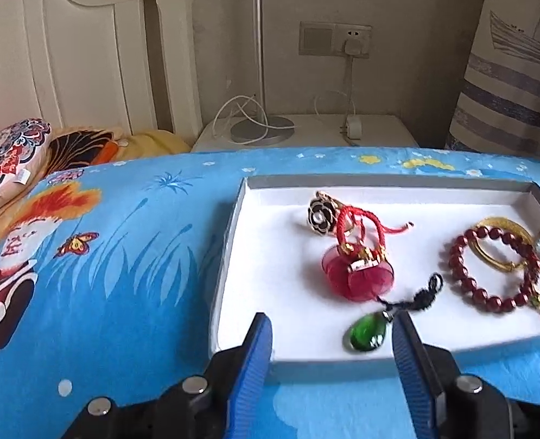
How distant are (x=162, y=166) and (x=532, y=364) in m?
0.39

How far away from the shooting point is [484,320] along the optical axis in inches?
7.19

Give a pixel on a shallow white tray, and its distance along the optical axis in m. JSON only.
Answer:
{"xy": [279, 284], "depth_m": 0.227}

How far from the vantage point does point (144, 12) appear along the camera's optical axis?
669 mm

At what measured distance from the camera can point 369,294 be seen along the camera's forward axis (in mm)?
199

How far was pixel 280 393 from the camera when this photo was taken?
16.8cm

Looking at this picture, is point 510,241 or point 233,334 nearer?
point 233,334

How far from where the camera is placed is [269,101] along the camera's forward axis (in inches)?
33.11

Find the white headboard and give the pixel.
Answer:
(62, 34)

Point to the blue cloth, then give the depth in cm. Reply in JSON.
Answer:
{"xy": [116, 294], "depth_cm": 23.1}

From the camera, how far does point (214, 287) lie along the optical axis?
23.1 cm

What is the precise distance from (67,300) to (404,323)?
24.8 cm

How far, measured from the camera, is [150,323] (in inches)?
8.30

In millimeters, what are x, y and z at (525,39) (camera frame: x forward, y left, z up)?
(400, -428, 335)

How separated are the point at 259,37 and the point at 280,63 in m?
0.13

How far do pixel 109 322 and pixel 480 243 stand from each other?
29.7 cm

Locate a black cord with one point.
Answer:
[424,299]

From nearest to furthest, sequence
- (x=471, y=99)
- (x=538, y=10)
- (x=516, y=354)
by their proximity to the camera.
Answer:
(x=516, y=354) → (x=538, y=10) → (x=471, y=99)

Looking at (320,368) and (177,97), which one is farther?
(177,97)

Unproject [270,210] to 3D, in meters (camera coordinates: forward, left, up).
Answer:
(0.290, 0.000, 0.008)

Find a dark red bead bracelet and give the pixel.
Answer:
[491,268]

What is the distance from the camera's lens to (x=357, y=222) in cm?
25.6

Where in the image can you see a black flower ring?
[323,213]
